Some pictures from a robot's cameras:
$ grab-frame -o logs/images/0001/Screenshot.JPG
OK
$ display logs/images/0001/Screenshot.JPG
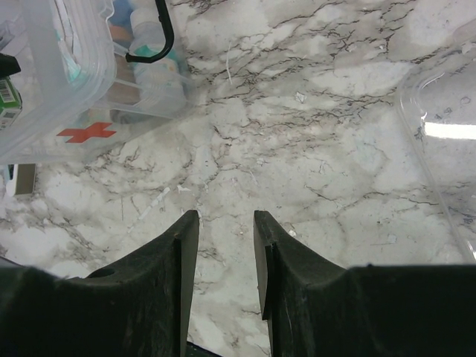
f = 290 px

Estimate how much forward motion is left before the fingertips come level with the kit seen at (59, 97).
0.105 m

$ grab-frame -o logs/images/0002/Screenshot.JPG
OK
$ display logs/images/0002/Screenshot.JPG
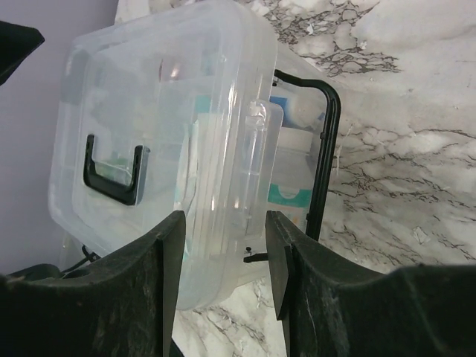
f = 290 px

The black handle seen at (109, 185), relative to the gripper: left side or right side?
left

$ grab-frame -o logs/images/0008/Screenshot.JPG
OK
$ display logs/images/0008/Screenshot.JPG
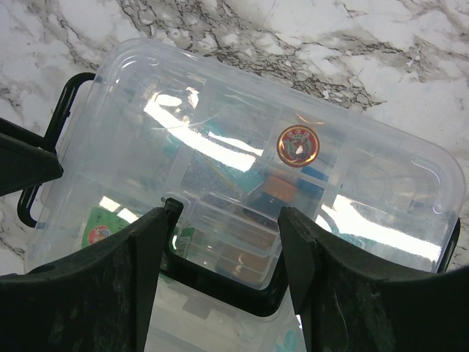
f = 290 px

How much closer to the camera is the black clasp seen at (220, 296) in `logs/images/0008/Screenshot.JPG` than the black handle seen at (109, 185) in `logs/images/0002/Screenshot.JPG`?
0.064 m

